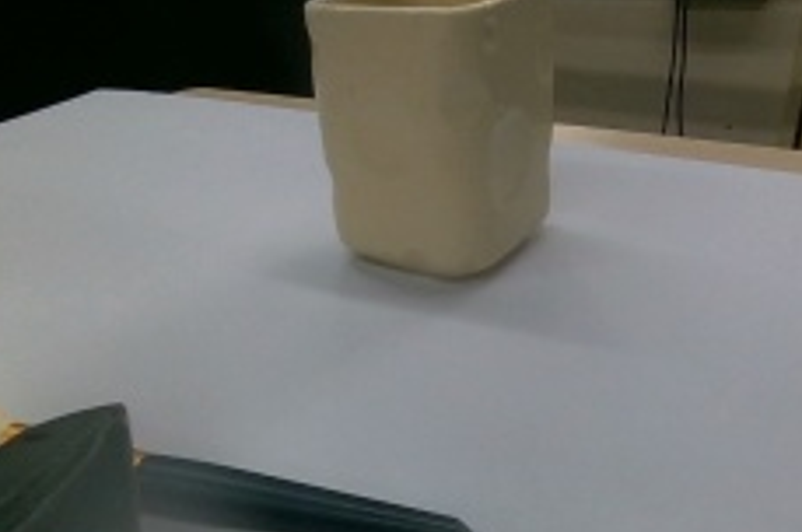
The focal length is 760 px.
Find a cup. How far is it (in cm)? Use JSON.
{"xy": [429, 40], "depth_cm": 26.6}
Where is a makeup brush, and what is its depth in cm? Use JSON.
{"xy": [194, 491], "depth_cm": 21.0}
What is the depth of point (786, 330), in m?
0.277
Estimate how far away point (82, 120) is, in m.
0.586
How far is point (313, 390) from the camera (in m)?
0.267
